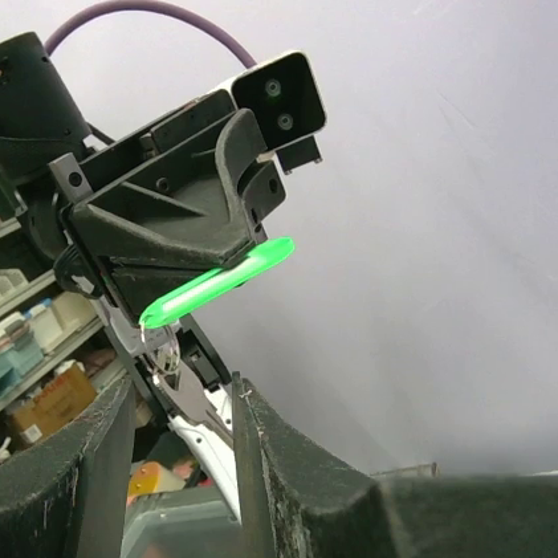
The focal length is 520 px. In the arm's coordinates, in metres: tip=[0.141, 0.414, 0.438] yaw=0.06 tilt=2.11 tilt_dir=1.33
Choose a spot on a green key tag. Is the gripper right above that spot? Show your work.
Green key tag: at (214, 284)
Where the gripper would land: (182, 389)
Offset right in the image ≈ 0.022 m
Offset up in the image ≈ 0.008 m
Image right, in the arm's axes = (cos(yaw), sin(yaw)) = (cos(0.06), sin(0.06)) = (0.998, 0.060)
Image up, in the arm's axes = (-sin(yaw), cos(yaw)) = (-0.060, 0.998)
Move = offset right · image right + offset up · image up = 0.022 · (0.998, 0.060) + 0.008 · (-0.060, 0.998) = (0.021, 0.009) m
Target = tip + move = (0.141, 0.414) + (0.021, 0.009) = (0.162, 0.423) m
Length of the move = √(0.021² + 0.009²) = 0.023 m
Lined up (within 0.02 m)? 0.023 ≥ 0.02, so no
